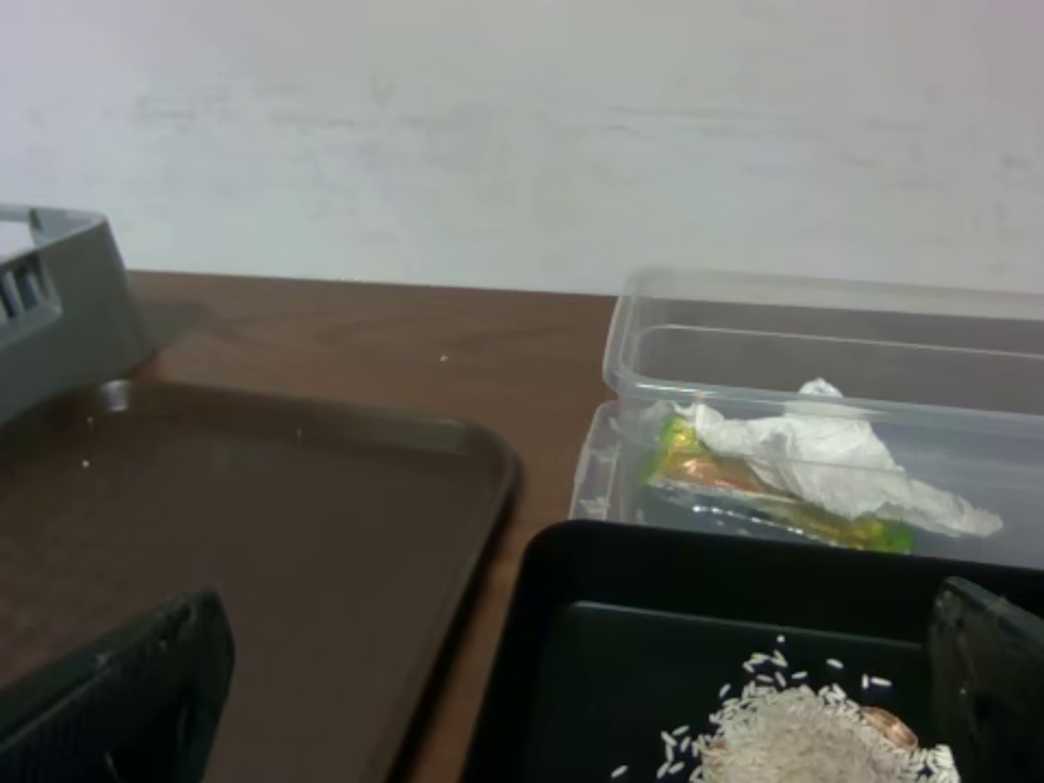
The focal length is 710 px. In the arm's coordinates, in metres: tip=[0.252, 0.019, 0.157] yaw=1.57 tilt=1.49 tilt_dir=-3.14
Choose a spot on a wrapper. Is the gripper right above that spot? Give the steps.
Wrapper: at (771, 499)
Going straight down, the gripper lands: below the picture
Error right in the picture ≈ 0.097 m
Error up in the picture ≈ 0.203 m
Picture right, in the arm's axes = (cos(yaw), sin(yaw)) = (cos(1.57), sin(1.57)) = (0.001, 1.000)
Picture up, in the arm's axes = (-sin(yaw), cos(yaw)) = (-1.000, 0.001)
Move = error right * picture right + error up * picture up = 0.097 * (0.001, 1.000) + 0.203 * (-1.000, 0.001) = (-0.203, 0.097) m
Goal = tip + move = (0.252, 0.019) + (-0.203, 0.097) = (0.049, 0.116) m
Distance to move = sqrt((-0.203)^2 + 0.097^2) = 0.225 m
Lined up (within 0.02 m)? 0.225 >= 0.02, so no
